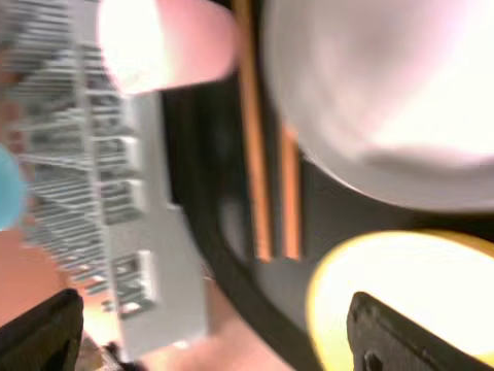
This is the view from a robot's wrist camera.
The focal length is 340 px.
[request] The cup at column 167, row 39 left of the gripper?
[reply] yep
[request] What's the remaining forward stroke to the cup at column 167, row 39?
[reply] roughly 16.1 cm
[request] Teleop check: in the wrist view, should I jog up or down to line up with the cup at column 167, row 39, and how far?
[reply] up 6.7 cm
